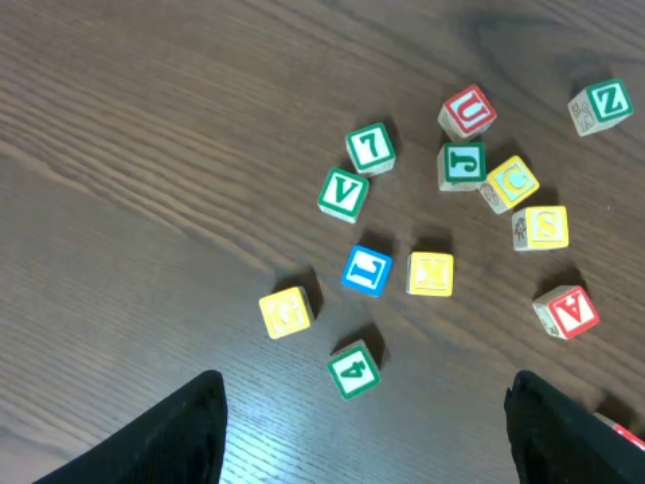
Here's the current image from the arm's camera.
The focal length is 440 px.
Prompt: The pale-yellow-topped cube located at (430,264) vs. the pale yellow cube located at (540,223) — which is nearer the gripper?
Response: pale-yellow-topped cube

